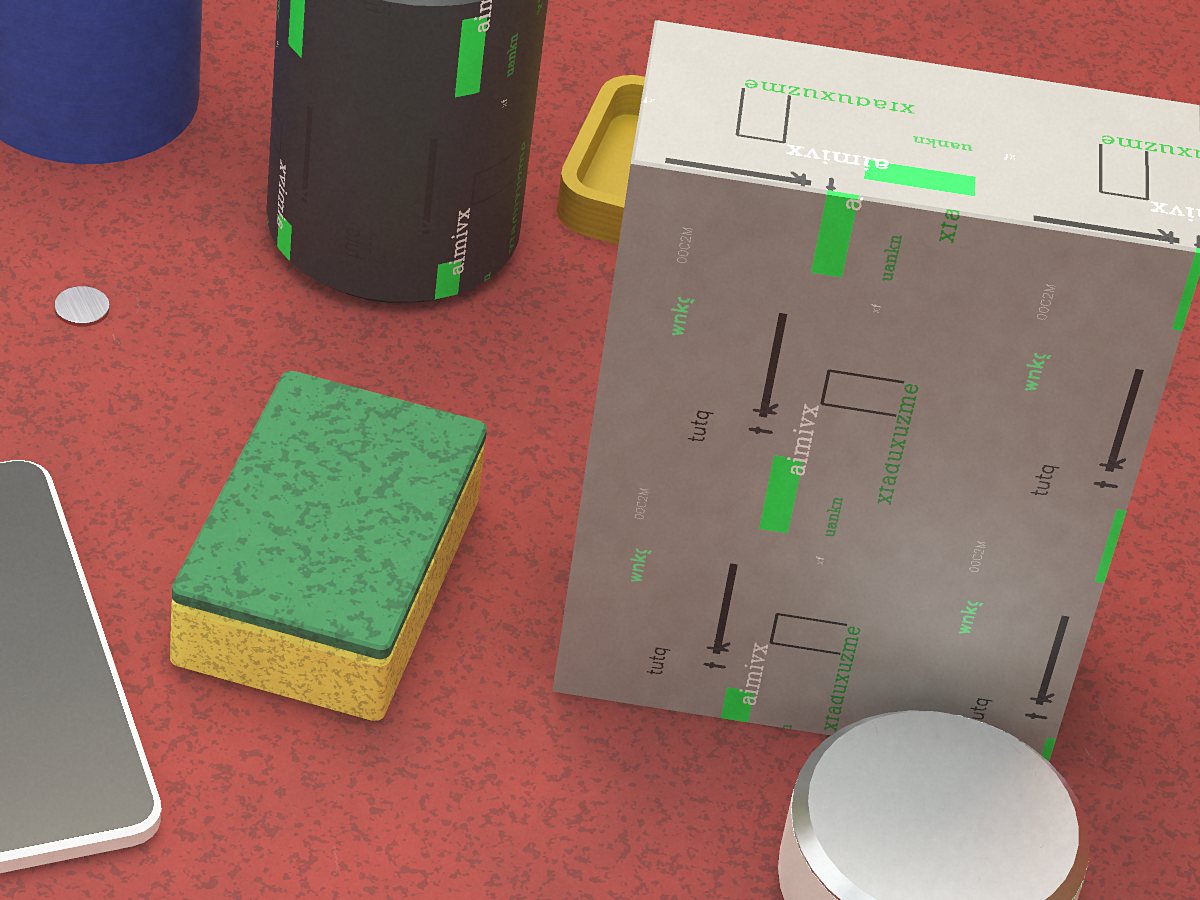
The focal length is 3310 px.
Report the depth value at the coin at pixel x=82, y=306. (in centimeters) Return JSON.
=> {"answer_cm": 109.3}
Which lies at the greater depth: the point at x=577, y=185 or the point at x=127, y=642? Return JSON.
=> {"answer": "point at x=577, y=185"}
From this vantage point, how far off is the box at pixel x=872, y=384 in centimeters? Return JSON.
=> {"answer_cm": 89.6}
I'm trying to figure out if the point at x=1137, y=509 or the point at x=50, y=849 is closer to the camera. Which? Return JSON.
=> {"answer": "point at x=50, y=849"}
How far into the scene is the sponge at pixel x=328, y=545, counting from the camera in centimeters? Return JSON.
=> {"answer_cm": 98.2}
